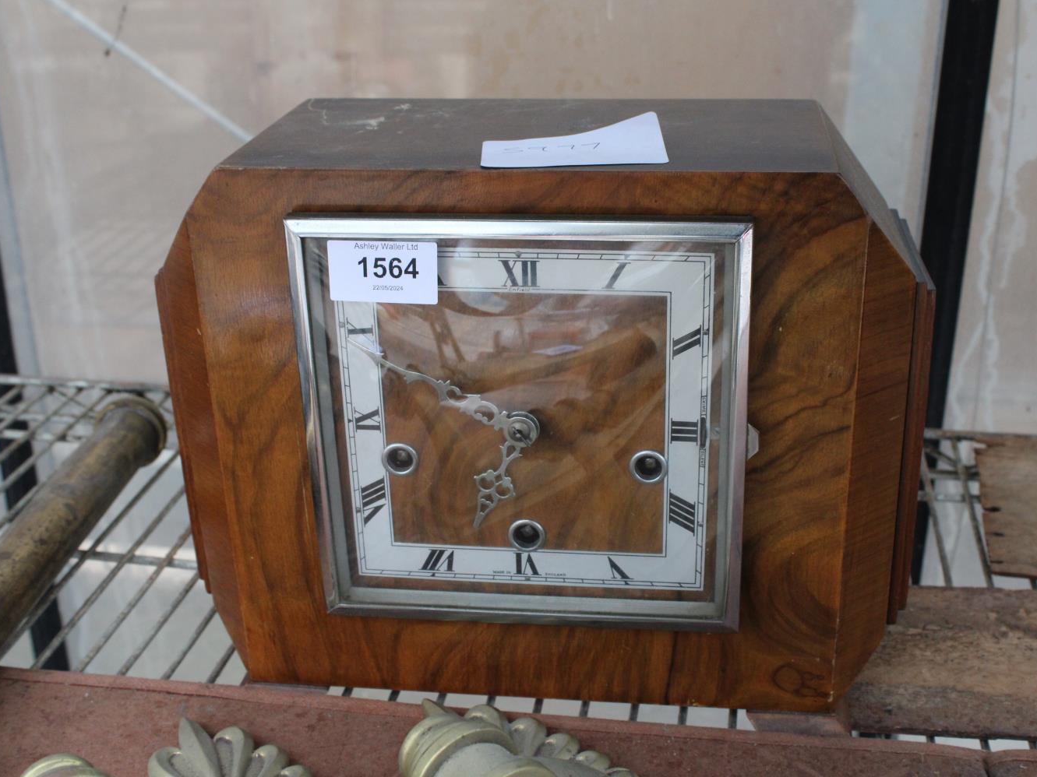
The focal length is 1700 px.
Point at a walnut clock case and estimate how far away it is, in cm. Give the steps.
Position in the image: (549, 403)
Edge pixels: (169, 374), (917, 438)
Span in the image = √((917 - 169)² + (438 - 374)²) = 751 px
True span ≈ 28.2 cm
Distance = focal length · true span / span in the image = 1700 · 28.2 / 751 = 63.8 cm
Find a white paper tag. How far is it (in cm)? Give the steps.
Position in the image: (584, 147)
Edge pixels: (484, 159), (664, 138)
Span in the image = √((664 - 484)² + (159 - 138)²) = 181 px
True span ≈ 6.7 cm
Distance = focal length · true span / span in the image = 1700 · 6.7 / 181 = 62.9 cm
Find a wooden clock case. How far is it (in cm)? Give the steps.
Position in the image: (793, 396)
Edge pixels: (168, 362), (922, 426)
Span in the image = √((922 - 168)² + (426 - 362)²) = 757 px
True span ≈ 28.4 cm
Distance = focal length · true span / span in the image = 1700 · 28.4 / 757 = 63.8 cm
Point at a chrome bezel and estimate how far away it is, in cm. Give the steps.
Position in the image: (526, 602)
Edge pixels: (298, 336), (739, 511)
Span in the image = √((739 - 298)² + (511 - 336)²) = 474 px
True span ≈ 17.9 cm
Distance = focal length · true span / span in the image = 1700 · 17.9 / 474 = 64.2 cm
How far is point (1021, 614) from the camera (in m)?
0.719
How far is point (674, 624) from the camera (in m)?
0.651
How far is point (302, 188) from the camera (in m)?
0.611
